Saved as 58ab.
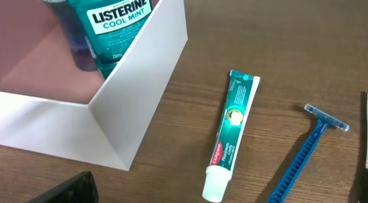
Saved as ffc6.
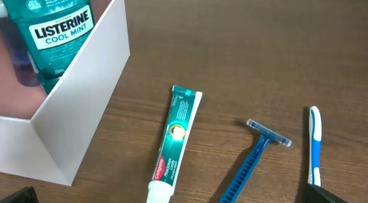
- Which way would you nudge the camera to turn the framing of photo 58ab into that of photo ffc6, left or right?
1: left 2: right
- 2
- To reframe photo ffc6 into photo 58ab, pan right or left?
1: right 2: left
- 2
